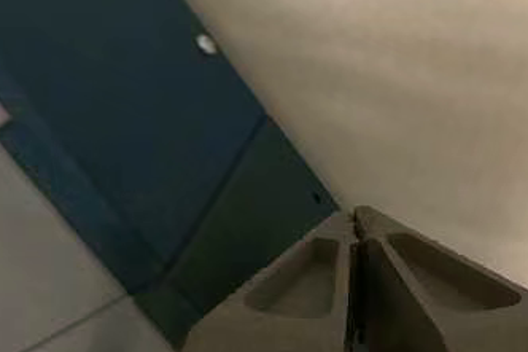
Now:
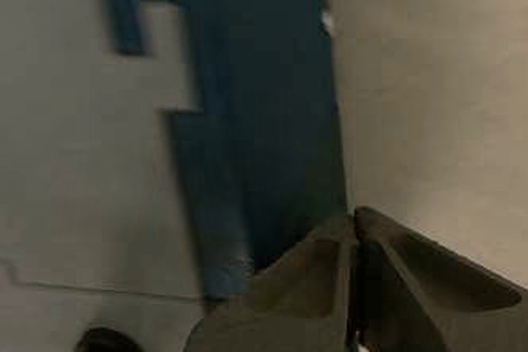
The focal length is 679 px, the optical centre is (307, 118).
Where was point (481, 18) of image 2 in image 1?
hidden
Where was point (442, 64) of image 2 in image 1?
hidden
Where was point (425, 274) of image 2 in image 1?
on the gripper
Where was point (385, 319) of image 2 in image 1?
on the gripper
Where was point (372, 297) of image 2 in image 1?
on the gripper
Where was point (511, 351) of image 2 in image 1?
on the gripper
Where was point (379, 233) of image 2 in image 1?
on the gripper
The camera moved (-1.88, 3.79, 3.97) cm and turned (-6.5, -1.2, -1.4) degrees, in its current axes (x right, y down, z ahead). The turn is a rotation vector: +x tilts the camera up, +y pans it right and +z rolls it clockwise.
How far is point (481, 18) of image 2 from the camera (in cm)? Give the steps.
In image 1: hidden, so can't triangulate
Depth ≈ 17.3 cm
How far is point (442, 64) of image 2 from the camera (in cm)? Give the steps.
In image 1: hidden, so can't triangulate
Depth ≈ 18.1 cm
